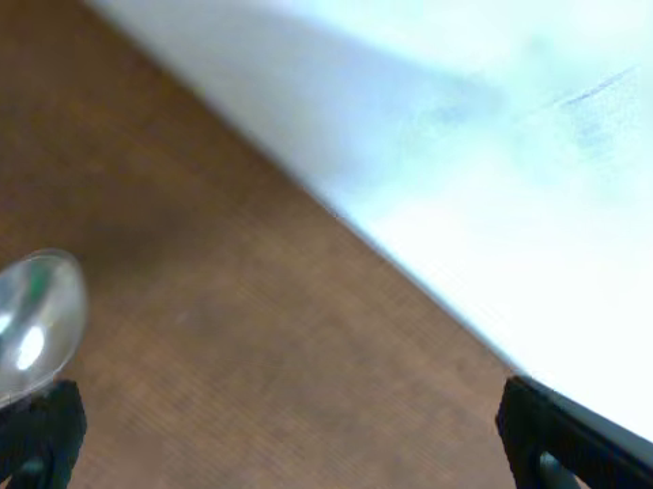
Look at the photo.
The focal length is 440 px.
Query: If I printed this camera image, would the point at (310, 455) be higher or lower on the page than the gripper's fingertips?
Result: lower
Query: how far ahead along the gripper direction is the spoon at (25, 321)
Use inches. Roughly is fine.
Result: 1 inch
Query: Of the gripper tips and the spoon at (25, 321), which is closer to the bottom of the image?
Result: the gripper tips
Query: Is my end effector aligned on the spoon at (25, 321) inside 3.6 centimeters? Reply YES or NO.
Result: NO
